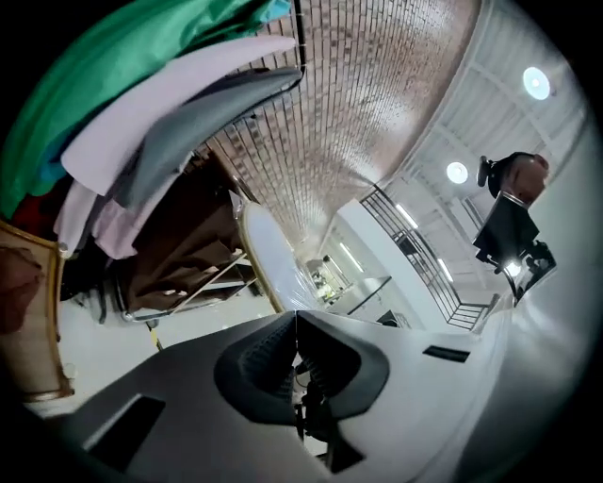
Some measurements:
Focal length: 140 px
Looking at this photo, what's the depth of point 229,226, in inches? I'd say 20.5 inches.
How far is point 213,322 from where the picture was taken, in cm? Depth: 130.1 centimeters.
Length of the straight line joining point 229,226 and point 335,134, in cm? They're about 120.4 centimeters apart.
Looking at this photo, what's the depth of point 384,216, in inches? 134.9 inches.
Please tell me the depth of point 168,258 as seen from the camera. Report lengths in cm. Its depth is about 42.6 centimeters.
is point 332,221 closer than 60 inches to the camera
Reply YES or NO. NO
